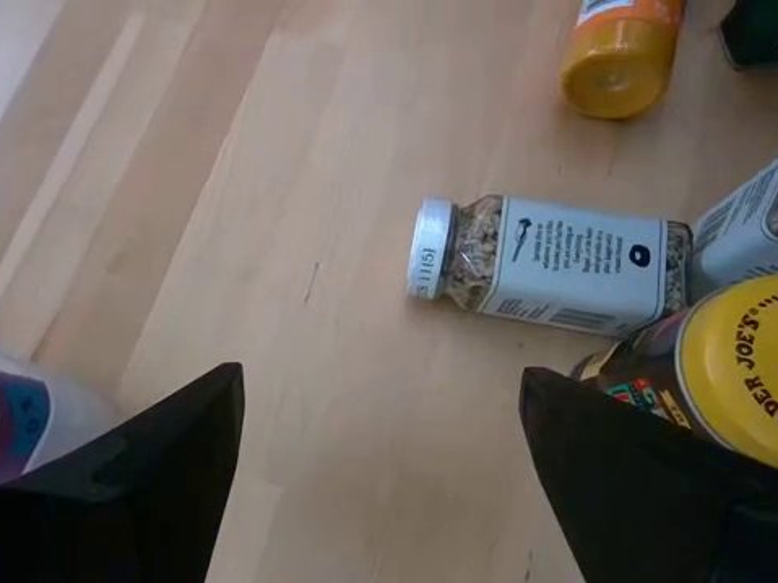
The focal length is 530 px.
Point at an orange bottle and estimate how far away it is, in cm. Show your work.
Pixel: (626, 34)
Edges: (571, 46), (671, 65)
Size in the image = √((671 − 571)² + (65 − 46)²) = 102 px
Actual size ≈ 4.4 cm
Depth = focal length × actual size / size in the image = 530 × 4.4 / 102 = 22.9 cm
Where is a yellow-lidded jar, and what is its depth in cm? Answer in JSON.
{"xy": [726, 367], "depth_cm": 12.8}
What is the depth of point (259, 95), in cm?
30.3
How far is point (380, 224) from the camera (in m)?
0.27
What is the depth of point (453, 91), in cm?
28.9
